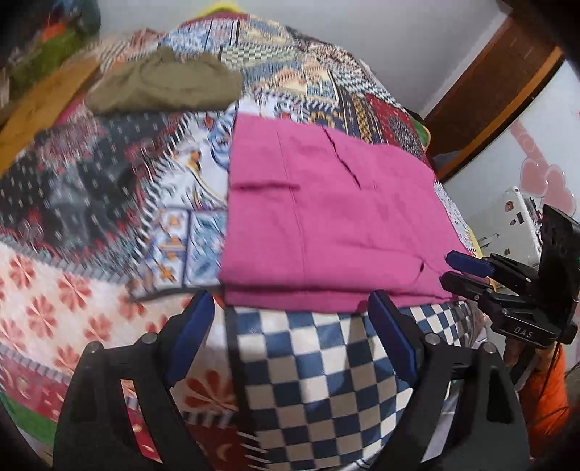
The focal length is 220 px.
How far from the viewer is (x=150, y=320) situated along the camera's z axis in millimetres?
124

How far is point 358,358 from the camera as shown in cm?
11.3

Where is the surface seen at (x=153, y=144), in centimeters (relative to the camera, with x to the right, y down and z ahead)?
(-15.6, -10.2, 20.3)

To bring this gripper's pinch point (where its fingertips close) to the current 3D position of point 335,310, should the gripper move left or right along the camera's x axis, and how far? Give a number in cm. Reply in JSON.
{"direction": "right", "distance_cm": 2.7}

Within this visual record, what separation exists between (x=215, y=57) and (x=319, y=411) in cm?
54.3

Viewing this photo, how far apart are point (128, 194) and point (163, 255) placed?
0.094 metres

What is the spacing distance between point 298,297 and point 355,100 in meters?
0.373

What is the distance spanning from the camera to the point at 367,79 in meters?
0.484

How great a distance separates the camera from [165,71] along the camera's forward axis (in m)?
0.263

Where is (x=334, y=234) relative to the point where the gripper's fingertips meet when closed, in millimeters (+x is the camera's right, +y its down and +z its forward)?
(28, -34, 12)

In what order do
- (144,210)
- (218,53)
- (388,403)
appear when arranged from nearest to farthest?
(388,403) < (144,210) < (218,53)

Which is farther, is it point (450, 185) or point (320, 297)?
point (450, 185)

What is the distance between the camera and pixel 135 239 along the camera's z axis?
0.169 m

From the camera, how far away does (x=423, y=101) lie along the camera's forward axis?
5.790 feet

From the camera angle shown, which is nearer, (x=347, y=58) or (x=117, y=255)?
(x=117, y=255)

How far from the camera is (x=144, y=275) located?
0.139 meters

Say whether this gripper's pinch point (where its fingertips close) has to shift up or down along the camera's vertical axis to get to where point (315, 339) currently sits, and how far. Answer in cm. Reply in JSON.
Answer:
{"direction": "down", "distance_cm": 2.6}

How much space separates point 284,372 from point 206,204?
141 millimetres

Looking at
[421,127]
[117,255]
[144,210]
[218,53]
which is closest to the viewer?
[117,255]

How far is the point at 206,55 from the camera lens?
32.8 cm

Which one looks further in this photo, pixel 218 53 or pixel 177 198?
pixel 218 53

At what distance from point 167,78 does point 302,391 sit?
1.419 feet

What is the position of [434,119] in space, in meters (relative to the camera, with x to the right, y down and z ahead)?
(1.489, -1.193, 1.741)

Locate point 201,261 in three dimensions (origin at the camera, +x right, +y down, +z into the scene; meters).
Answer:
(-0.062, 0.019, 0.145)

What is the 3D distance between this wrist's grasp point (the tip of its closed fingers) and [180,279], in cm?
7.4

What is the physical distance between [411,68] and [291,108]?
2.028 metres

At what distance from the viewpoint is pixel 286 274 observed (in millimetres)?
119
